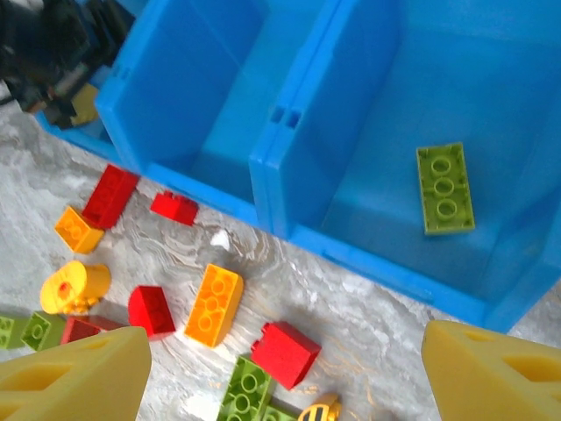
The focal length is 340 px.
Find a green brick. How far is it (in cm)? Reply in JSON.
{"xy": [443, 174], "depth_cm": 24.9}
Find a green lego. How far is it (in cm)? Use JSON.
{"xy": [250, 388], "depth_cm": 26.7}
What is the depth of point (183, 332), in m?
0.289
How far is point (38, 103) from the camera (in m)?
0.281
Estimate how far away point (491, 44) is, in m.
0.280
